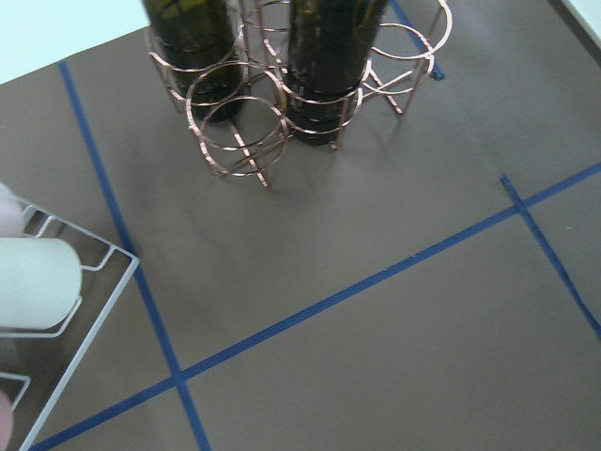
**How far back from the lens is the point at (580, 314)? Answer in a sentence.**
I'd estimate 44.3 centimeters.

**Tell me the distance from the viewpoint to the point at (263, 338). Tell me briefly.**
Depth: 44.5 centimeters.

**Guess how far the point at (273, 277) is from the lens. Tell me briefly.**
45.8 centimeters.

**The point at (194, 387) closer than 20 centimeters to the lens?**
no

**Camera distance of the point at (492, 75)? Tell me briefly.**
50.5 centimeters, roughly.

